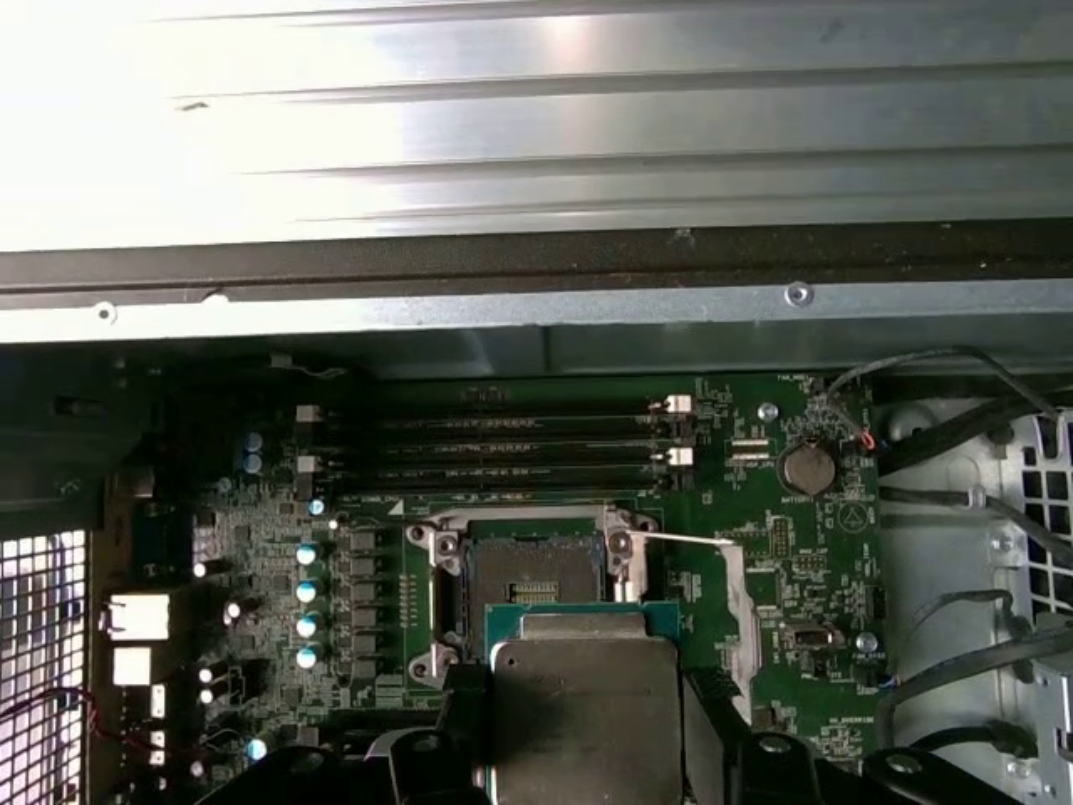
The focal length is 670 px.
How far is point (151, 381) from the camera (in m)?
0.235
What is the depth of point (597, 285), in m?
0.130
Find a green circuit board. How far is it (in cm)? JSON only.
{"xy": [802, 641], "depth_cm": 25.5}
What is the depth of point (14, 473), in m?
0.191
